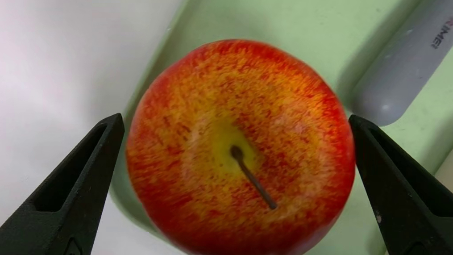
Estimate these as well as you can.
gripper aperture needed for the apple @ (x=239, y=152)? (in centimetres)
It measures about 6.7 cm.
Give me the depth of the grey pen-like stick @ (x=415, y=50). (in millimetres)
Estimated at 121 mm.
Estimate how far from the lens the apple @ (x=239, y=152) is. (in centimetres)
8.8 cm, roughly.
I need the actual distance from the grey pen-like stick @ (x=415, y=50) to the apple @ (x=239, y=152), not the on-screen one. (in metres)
Roughly 0.094 m in a straight line.
